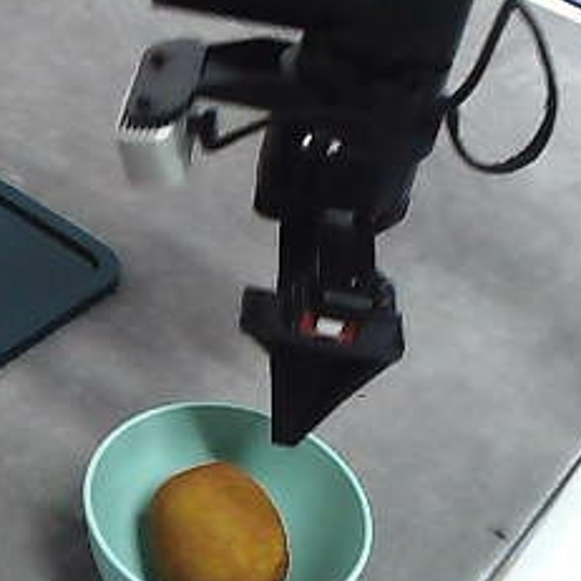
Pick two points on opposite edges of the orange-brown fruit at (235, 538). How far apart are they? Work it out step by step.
Physical size ≈ 5.9 cm
Edge pixels: (144, 538), (285, 538)
Apparent size = 285 − 144 = 141 px
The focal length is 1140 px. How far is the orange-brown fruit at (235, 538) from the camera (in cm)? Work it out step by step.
Depth = focal length × physical size / apparent size = 1140 × 5.9 / 141 = 47.7 cm
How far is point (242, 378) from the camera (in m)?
0.606
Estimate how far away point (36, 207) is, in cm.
67.0
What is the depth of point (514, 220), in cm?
76.5
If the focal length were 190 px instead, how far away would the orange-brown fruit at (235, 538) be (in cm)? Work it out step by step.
Depth = focal length × physical size / apparent size = 190 × 5.9 / 141 = 8.0 cm
